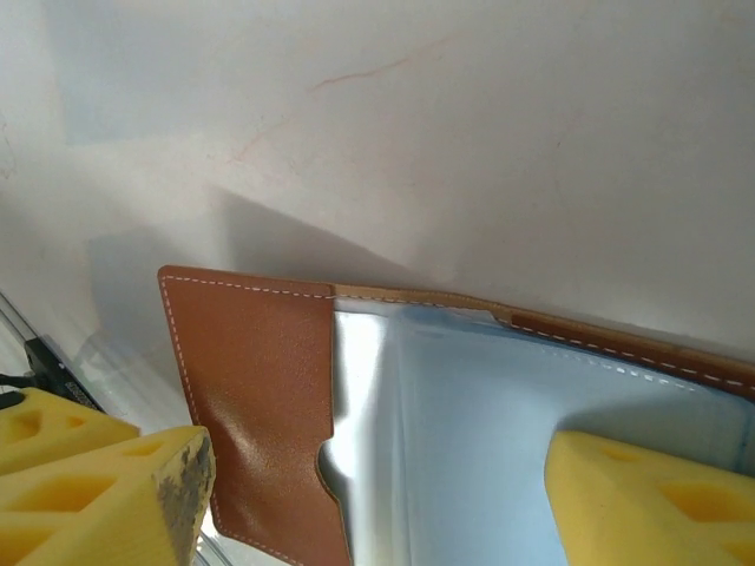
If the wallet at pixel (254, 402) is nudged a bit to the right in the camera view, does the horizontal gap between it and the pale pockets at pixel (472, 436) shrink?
yes

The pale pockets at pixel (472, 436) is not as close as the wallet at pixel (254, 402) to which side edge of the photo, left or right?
left

